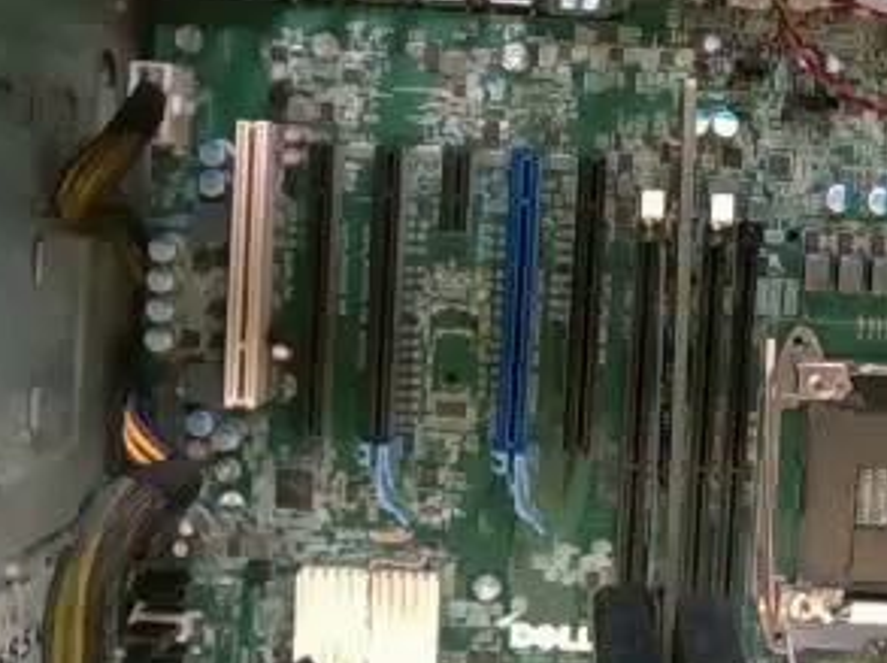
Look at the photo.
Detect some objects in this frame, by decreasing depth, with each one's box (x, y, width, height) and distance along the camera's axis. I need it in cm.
- black RAM module: [618, 236, 48, 348]; 36.5 cm
- blue plastic connector: [490, 148, 52, 312]; 36.0 cm
- yellow black cable bundle: [121, 400, 52, 66]; 32.9 cm
- yellow black cable bundle: [51, 82, 116, 145]; 29.5 cm

